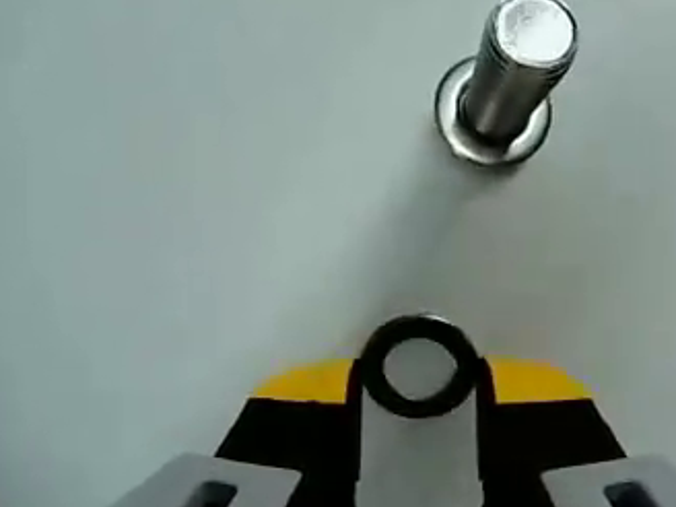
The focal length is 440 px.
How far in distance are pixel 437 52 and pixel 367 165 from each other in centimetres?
4.7

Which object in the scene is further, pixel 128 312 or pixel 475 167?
pixel 128 312

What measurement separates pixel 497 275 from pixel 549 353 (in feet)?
0.11

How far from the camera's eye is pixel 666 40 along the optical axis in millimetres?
117

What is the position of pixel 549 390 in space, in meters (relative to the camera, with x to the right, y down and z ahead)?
(0.043, 0.031, 0.083)

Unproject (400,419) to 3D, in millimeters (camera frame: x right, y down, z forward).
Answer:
(19, 58, 143)

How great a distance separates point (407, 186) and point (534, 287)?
0.177ft

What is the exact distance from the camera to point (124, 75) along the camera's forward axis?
16.2 cm

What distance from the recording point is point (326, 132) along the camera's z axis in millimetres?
144

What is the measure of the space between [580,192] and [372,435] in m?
0.11

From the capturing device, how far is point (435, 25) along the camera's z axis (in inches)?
5.34

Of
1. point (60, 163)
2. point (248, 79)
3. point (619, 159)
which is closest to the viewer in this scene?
point (619, 159)

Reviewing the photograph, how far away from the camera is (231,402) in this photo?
155mm

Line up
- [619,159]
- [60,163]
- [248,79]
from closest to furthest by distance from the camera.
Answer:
[619,159], [248,79], [60,163]

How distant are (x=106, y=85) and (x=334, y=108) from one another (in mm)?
108

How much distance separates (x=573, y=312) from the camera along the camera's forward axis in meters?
0.13

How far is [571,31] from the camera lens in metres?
0.07

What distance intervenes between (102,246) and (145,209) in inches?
1.12

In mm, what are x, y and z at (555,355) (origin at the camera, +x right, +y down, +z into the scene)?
(71, 37, 132)

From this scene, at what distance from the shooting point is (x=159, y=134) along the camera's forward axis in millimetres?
158

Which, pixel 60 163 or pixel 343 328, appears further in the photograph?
pixel 60 163

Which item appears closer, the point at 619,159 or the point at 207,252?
the point at 619,159

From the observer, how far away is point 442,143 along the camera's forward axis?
0.449 ft
